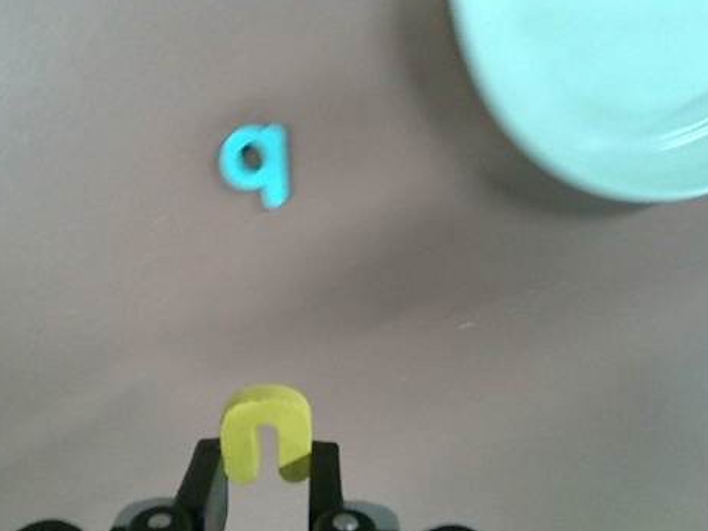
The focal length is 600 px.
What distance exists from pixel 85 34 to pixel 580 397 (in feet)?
0.92

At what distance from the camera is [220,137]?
0.767 feet

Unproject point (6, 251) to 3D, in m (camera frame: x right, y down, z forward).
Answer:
(-0.140, -0.006, 0.230)

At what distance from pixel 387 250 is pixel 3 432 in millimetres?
189

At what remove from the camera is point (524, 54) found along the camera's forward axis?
9.51 inches

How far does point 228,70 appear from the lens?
226mm

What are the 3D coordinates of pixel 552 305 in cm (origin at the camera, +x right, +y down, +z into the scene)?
(9.4, 1.9, 29.1)

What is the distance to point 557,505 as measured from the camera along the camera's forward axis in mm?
334

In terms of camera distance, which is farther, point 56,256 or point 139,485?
point 139,485

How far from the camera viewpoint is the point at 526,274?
0.28 metres

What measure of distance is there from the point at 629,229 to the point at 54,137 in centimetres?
25.3

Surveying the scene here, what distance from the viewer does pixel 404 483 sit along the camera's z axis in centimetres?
30.8

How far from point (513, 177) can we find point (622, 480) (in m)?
0.19

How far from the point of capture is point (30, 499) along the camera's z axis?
10.54 inches

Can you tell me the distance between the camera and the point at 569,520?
340mm

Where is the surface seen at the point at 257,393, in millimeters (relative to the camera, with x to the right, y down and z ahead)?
(-25, 32, 150)

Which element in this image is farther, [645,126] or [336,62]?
[645,126]

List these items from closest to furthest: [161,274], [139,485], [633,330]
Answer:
1. [161,274]
2. [139,485]
3. [633,330]

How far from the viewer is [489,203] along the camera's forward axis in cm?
26.6

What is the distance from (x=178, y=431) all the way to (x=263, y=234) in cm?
10.2

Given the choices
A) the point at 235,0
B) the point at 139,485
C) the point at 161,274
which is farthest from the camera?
the point at 139,485

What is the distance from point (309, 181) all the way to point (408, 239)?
0.167 feet

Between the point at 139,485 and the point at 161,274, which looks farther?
the point at 139,485
